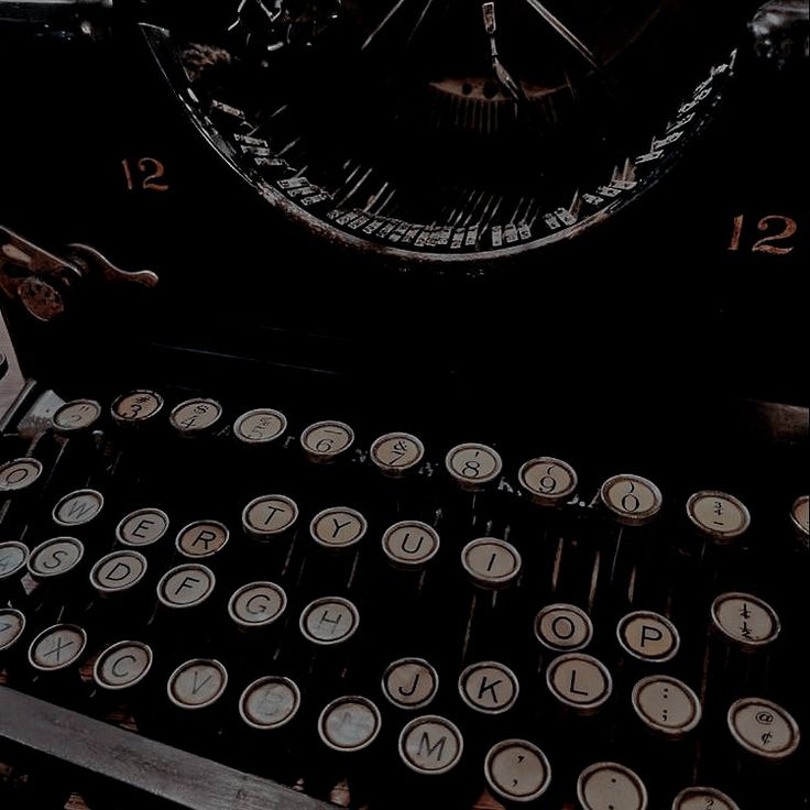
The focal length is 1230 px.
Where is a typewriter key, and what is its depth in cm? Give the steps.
Pixel: (517, 770)
Edges: (486, 754), (547, 787)
Size in the image = sqrt((547 - 486)^2 + (787 - 754)^2) = 69 px
Physical size ≈ 1.3 cm
Distance = focal length * physical size / size in the image = 1230 * 1.3 / 69 = 23.2 cm
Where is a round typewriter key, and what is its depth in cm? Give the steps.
Pixel: (763, 728)
Edges: (730, 707), (796, 748)
Size in the image = sqrt((796 - 730)^2 + (748 - 707)^2) = 78 px
Physical size ≈ 1.5 cm
Distance = focal length * physical size / size in the image = 1230 * 1.5 / 78 = 23.7 cm
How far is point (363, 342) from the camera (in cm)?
27.3
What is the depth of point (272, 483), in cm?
28.6
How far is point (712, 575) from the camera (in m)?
0.258
